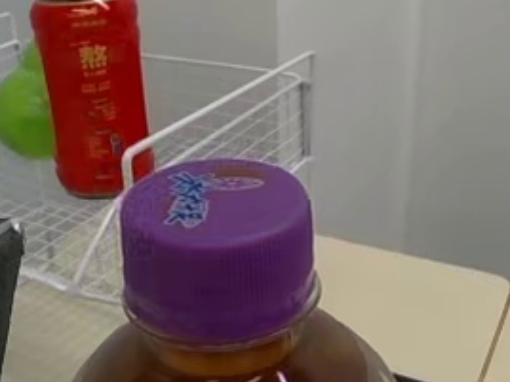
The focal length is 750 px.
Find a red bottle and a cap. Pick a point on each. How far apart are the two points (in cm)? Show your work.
Red bottle: pixel (86, 18), depth ≈ 33.7 cm
Cap: pixel (217, 230), depth ≈ 9.3 cm
Offset across the image ≈ 9.6 cm
Depth offset = 33.7 − 9.3 = 24.4 cm
Straight-line distance = √(offset across the image² + depth offset²) = √(9.6² + 24.4²) = 26.2 cm
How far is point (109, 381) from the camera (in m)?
0.110
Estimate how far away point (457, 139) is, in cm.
85.9
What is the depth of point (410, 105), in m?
0.875
